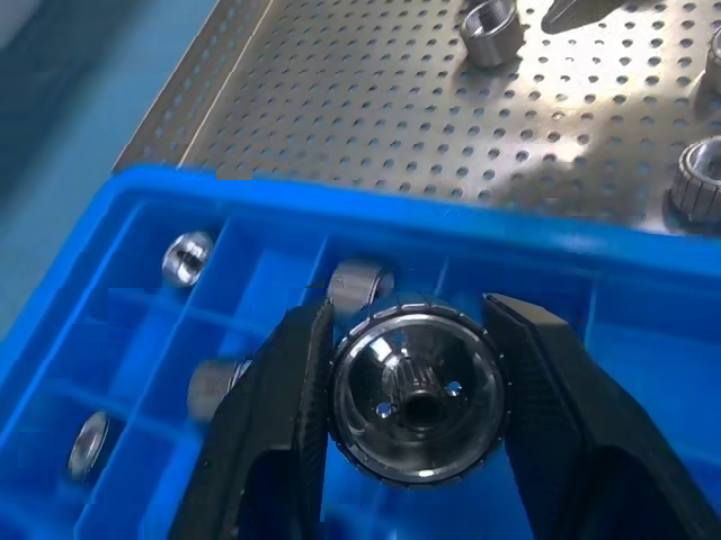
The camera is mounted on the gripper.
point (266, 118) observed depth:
32.4 cm
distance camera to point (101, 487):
18.4 cm
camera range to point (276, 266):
24.1 cm
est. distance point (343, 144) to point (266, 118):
7.1 cm
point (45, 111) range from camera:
40.0 cm
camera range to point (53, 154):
37.0 cm
